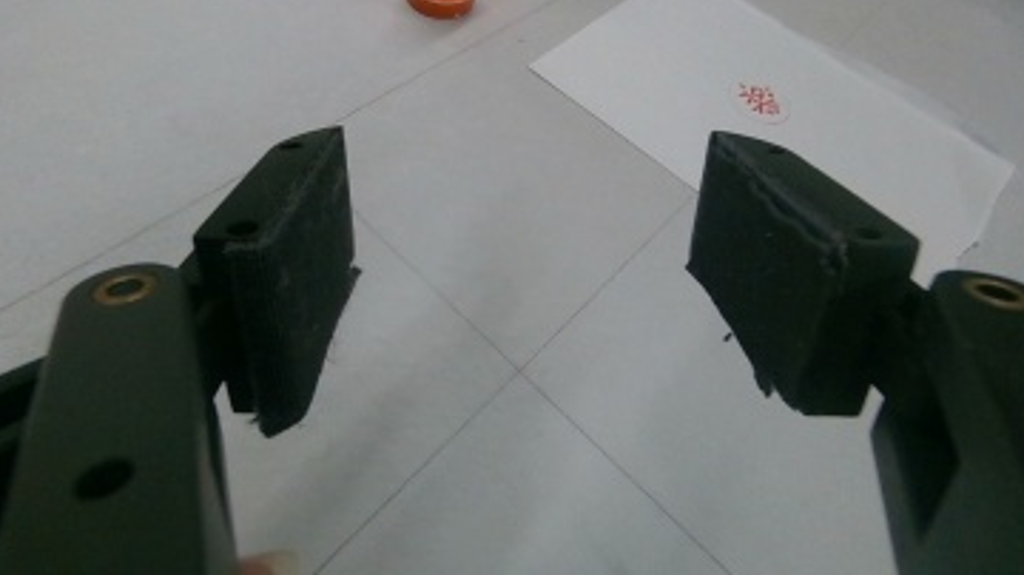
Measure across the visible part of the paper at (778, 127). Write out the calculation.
Physical size ~ 14.9 cm
Endpoints: (598, 21), (972, 243)
Apparent size = sqrt((972 - 598)**2 + (243 - 21)**2) = 435 px
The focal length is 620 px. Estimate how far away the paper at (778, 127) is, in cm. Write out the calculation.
Distance = focal length * physical size / apparent size = 620 * 14.9 / 435 = 21.2 cm
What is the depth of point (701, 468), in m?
0.146
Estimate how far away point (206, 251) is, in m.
0.076
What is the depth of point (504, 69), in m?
0.212
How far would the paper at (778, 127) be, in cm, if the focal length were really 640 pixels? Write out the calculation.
Distance = focal length * physical size / apparent size = 640 * 14.9 / 435 = 21.9 cm
